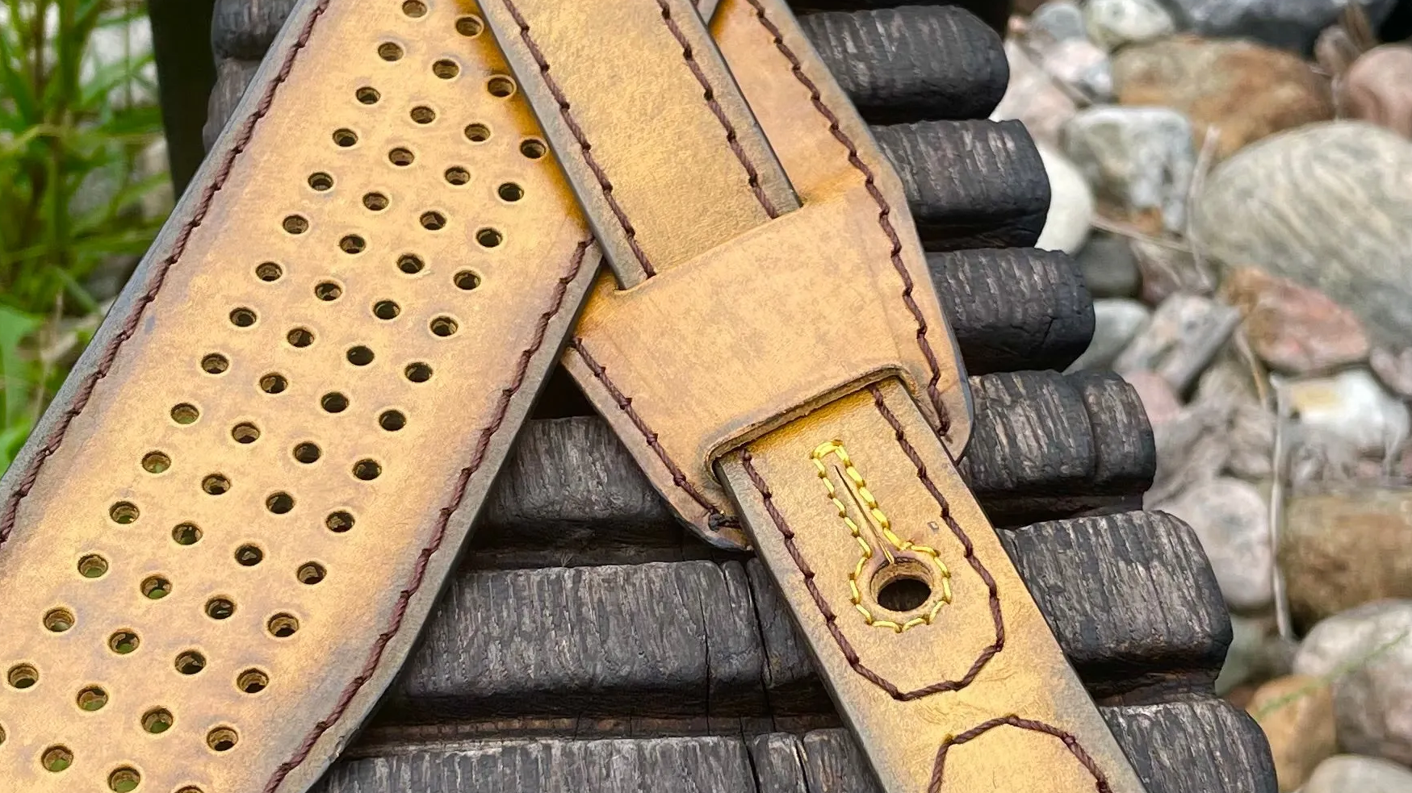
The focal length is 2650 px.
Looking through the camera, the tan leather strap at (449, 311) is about 49 cm away.
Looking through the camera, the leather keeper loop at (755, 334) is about 48 cm away.
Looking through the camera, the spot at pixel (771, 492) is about 47 cm away.
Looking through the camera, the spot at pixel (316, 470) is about 47 cm away.
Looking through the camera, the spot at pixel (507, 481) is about 49 cm away.
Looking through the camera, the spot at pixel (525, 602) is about 47 cm away.
